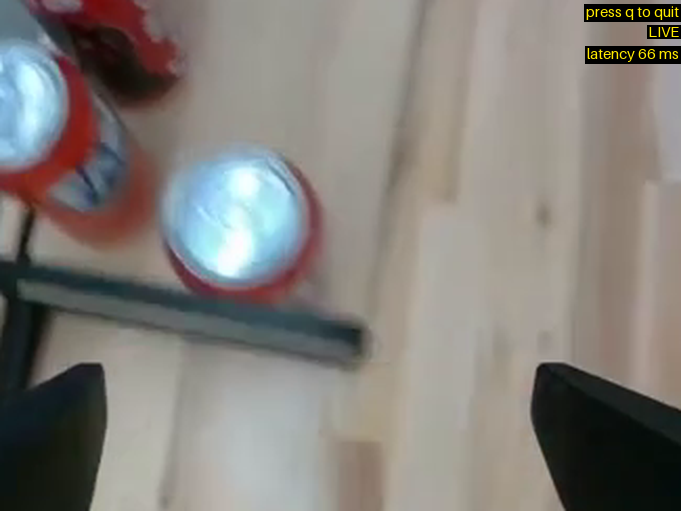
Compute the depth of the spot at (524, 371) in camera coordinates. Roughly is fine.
41 cm.
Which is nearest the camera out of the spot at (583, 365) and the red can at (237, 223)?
The red can at (237, 223).
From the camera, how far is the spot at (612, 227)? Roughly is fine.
43 cm.
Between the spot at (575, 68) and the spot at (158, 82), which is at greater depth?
The spot at (575, 68).
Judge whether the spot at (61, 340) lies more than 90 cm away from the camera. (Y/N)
N.
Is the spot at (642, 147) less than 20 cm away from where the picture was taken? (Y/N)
N.
